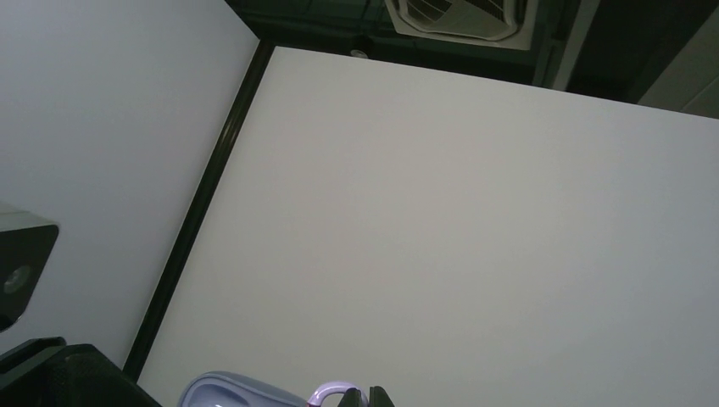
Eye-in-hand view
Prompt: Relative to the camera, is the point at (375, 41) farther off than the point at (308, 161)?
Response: yes

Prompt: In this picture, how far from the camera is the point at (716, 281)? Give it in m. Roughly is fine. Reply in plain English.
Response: Depth: 0.55 metres.

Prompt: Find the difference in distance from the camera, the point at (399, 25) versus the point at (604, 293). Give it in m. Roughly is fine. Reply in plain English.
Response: 1.79 metres more distance.

